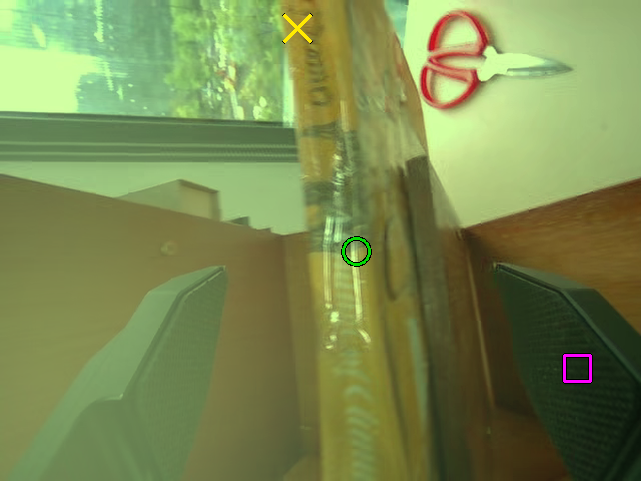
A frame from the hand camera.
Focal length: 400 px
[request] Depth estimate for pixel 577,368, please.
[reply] ~7.2 cm.
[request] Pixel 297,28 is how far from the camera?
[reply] ~9.6 cm.
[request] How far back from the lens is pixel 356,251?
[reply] ~8.8 cm.
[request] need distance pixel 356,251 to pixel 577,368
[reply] ~4.8 cm.
